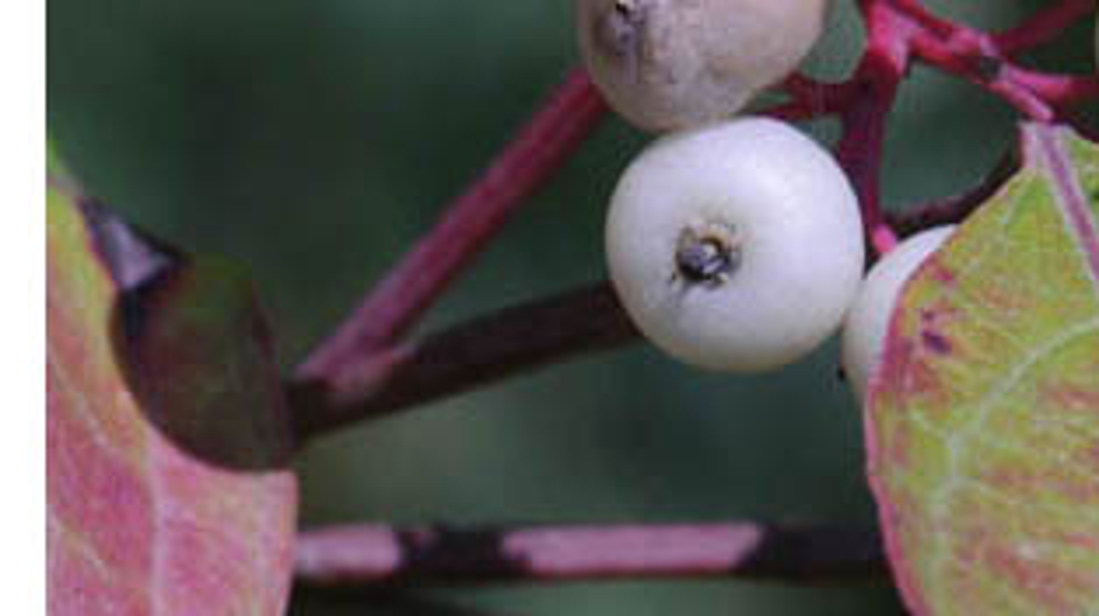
Tell me the distance from the viewpoint to point 1020,229. Use a full sentence.
=> Point 1020,229 sits 0.129m from the camera.
Does the red stem at 582,554 or point 908,355 sit farther from the camera? Use a full sentence.
=> When the red stem at 582,554 and point 908,355 are compared by camera distance, the farther is the red stem at 582,554.
Estimate depth: point 85,421. Use a full sentence.
=> In this image, the depth of point 85,421 is roughly 0.142m.
